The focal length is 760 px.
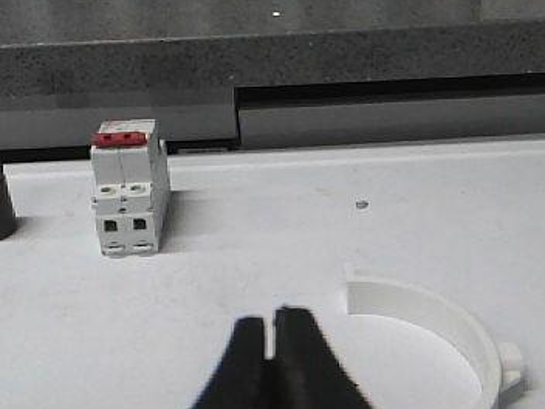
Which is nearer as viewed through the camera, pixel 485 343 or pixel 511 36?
pixel 485 343

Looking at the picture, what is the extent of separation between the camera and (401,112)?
577mm

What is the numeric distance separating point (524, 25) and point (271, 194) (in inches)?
8.17

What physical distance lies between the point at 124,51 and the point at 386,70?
0.606 feet

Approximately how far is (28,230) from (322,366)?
1.461 feet

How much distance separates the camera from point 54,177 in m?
0.571

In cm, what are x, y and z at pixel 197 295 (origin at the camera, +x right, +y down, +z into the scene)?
(-4.3, 5.1, 43.6)

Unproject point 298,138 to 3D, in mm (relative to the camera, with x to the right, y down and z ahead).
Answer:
(20, -51, 588)

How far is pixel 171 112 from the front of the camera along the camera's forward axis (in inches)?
22.52

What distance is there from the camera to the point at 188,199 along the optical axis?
529 millimetres

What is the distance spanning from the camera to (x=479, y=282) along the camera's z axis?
0.431 meters

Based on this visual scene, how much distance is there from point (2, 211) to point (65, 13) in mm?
187

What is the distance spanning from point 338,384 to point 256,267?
0.366m

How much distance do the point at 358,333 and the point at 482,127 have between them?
0.251m

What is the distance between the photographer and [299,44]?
0.525 metres

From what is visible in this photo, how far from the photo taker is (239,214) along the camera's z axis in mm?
508

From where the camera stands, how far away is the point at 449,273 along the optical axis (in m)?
0.440

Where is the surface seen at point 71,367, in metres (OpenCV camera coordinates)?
(-0.101, 0.082, 0.390)

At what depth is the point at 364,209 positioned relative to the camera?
504mm

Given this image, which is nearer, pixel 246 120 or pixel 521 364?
pixel 521 364

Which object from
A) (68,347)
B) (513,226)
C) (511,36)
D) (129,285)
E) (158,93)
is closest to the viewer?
(68,347)

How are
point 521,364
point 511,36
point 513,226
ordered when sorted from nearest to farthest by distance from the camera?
1. point 521,364
2. point 513,226
3. point 511,36

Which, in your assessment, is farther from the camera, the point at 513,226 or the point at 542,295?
the point at 513,226
